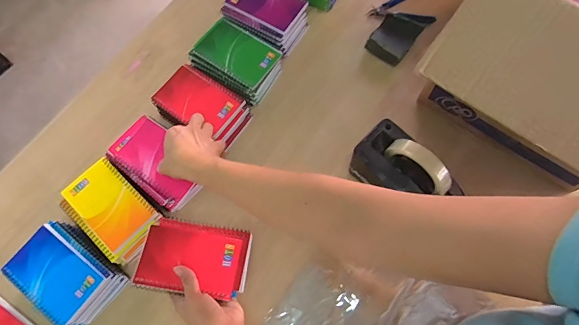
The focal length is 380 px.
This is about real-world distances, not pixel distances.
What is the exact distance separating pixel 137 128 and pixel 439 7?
0.656 metres

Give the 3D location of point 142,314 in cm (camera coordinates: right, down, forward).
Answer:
(-22.6, 23.4, 58.5)

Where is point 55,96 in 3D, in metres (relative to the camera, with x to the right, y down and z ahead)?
(-1.290, -0.365, 2.090)

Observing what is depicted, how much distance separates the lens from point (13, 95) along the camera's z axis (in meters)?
1.986

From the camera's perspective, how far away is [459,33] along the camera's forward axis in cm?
39.7

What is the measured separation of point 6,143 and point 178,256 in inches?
82.75

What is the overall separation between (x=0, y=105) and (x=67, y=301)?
1941 mm

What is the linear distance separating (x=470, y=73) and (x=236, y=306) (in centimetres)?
39.1

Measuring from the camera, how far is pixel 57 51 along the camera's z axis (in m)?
1.992

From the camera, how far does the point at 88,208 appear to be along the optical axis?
565 millimetres

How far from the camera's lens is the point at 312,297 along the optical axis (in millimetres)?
570

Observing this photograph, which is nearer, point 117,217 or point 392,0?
point 117,217

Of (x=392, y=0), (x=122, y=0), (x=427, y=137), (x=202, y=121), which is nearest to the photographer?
(x=202, y=121)

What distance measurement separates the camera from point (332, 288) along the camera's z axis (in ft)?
1.869

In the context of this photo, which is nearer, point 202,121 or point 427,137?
point 202,121

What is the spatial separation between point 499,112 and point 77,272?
578 mm

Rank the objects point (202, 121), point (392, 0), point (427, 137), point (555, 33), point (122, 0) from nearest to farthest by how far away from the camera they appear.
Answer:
1. point (555, 33)
2. point (202, 121)
3. point (427, 137)
4. point (392, 0)
5. point (122, 0)

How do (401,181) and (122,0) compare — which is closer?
(401,181)

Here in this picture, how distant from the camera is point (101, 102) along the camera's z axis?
723 millimetres

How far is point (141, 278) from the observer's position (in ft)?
1.653

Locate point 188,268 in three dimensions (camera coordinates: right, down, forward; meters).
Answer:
(-0.133, 0.140, 0.500)

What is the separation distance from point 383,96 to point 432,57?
29.5cm

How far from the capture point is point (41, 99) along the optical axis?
206.8cm
